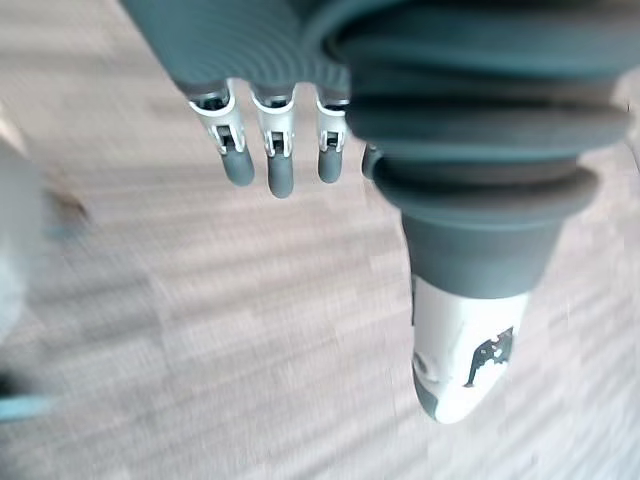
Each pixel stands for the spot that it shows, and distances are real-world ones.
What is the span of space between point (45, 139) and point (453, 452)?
125.5 cm

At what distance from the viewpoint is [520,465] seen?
1.150 meters

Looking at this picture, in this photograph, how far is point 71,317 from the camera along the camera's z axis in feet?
1.563

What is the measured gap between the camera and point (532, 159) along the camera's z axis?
0.302 feet

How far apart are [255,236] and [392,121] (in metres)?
0.575

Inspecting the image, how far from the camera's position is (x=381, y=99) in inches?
2.88

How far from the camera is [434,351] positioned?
166 millimetres

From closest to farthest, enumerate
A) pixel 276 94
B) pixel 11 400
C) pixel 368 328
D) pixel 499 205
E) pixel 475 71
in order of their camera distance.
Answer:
pixel 475 71, pixel 499 205, pixel 276 94, pixel 11 400, pixel 368 328

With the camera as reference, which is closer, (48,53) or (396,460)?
(48,53)

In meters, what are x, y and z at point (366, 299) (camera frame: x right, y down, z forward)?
(0.098, 0.130, 0.771)

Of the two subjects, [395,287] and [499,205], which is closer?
[499,205]

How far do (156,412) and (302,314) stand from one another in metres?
0.320

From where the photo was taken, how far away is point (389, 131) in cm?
7.8

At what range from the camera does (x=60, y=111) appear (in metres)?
0.465

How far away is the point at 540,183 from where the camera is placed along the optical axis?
0.102m

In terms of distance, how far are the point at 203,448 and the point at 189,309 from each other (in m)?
0.272

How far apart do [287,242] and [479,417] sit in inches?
35.30

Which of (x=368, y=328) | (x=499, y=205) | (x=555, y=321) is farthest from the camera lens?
(x=555, y=321)

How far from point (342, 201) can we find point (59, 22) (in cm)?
57.4

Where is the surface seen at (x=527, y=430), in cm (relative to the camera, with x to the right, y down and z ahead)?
(76.9, 70.0, 116.2)

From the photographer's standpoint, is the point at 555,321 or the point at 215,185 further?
the point at 555,321

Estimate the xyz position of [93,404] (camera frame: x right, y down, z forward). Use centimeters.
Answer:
(-38.0, 25.3, 49.0)

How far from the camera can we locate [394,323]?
819mm
